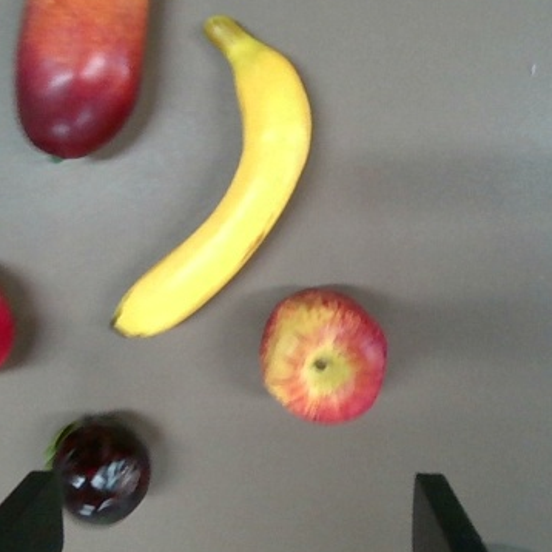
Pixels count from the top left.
[request] Would moving the banana rightward in the camera view bring it horizontally closer to the apple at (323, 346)?
[reply] yes
[request] Which way would a fan aimed from the apple at the banana push the air, left or right as seen by the camera?
[reply] left
